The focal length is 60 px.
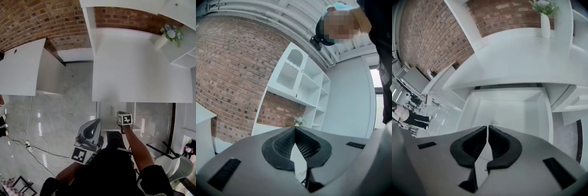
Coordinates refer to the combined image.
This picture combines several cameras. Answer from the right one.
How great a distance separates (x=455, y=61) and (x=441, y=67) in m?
0.472

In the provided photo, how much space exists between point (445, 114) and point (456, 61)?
1144mm

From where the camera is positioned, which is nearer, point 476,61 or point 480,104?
point 476,61

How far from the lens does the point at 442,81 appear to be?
0.587m

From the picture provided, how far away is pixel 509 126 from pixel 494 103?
12.7 centimetres

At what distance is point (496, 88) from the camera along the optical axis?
0.770 feet

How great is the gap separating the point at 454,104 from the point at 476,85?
0.822 m

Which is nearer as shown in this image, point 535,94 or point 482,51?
point 535,94

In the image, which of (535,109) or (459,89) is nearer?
(535,109)

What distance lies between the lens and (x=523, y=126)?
194 mm

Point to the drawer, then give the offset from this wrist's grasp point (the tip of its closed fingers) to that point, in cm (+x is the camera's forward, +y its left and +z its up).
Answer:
(508, 113), offset (13.4, -9.1, -1.6)

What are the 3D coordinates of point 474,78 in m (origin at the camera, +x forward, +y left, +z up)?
(0.128, 0.035, 0.045)

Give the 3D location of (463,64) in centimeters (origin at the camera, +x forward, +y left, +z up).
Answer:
(24.6, 12.9, 16.4)

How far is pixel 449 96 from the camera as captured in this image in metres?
0.696

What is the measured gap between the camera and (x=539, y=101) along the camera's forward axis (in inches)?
7.57

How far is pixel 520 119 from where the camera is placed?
0.692 ft

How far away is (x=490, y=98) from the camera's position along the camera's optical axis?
0.288m

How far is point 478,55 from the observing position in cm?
26.3
